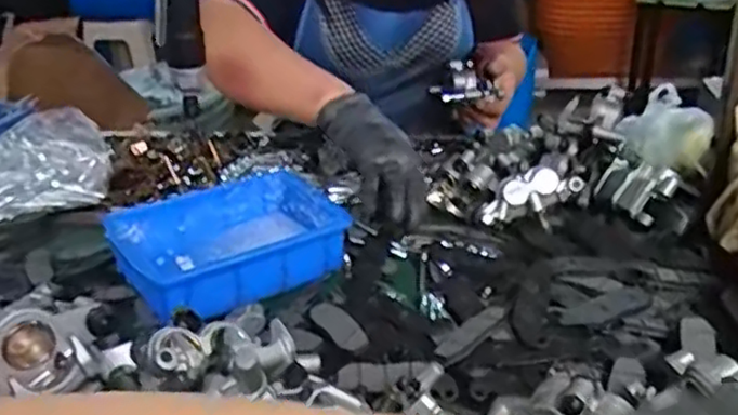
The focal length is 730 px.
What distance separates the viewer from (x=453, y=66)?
931 millimetres

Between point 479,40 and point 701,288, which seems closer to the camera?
point 701,288

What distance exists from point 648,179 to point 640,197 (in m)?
0.02

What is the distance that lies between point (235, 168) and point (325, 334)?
0.41 metres

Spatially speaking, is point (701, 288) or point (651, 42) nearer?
point (701, 288)

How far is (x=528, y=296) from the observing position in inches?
23.97

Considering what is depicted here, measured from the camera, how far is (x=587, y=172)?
813mm

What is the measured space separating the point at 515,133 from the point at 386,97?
8.87 inches

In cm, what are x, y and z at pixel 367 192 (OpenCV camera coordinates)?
(-0.2, -1.5, 73.1)

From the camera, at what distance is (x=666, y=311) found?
614mm

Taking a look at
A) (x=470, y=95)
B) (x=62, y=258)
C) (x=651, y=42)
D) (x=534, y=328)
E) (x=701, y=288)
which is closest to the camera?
(x=534, y=328)

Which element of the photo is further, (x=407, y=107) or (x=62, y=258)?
(x=407, y=107)

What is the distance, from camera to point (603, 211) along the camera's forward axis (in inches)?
29.95

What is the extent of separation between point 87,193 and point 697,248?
0.67 meters

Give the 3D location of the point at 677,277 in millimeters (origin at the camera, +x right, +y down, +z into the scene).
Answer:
(275, 62, 651)

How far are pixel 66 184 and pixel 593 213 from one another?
604 millimetres

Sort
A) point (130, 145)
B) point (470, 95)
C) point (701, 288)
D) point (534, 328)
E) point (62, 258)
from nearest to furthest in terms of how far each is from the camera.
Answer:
point (534, 328)
point (701, 288)
point (62, 258)
point (470, 95)
point (130, 145)

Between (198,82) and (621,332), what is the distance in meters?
0.50

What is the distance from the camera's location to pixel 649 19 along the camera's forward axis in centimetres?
263.9

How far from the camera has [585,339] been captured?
1.889 feet

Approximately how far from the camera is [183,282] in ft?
2.03

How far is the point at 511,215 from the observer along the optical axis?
2.448ft

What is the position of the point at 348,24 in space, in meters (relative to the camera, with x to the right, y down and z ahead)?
(-0.027, -0.243, 0.969)
